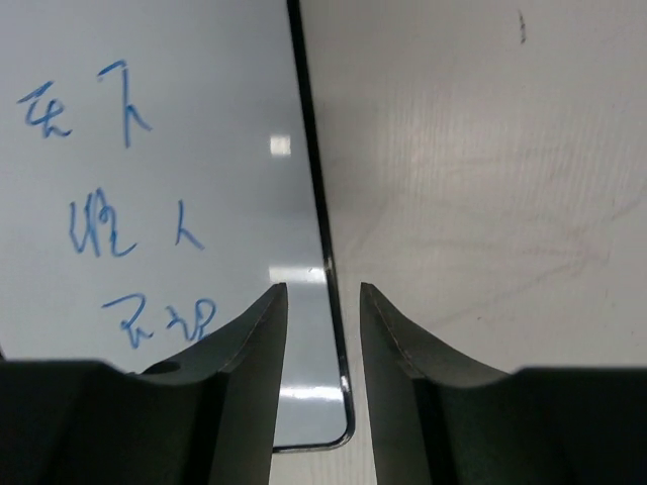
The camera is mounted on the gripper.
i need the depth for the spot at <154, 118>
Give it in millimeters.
192 mm
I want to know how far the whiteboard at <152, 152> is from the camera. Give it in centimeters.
19.8 cm
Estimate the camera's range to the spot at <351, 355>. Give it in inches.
9.2 in
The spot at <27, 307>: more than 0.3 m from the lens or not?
No
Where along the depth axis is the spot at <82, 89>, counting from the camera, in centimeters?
18.9 cm
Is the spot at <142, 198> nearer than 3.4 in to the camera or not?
No
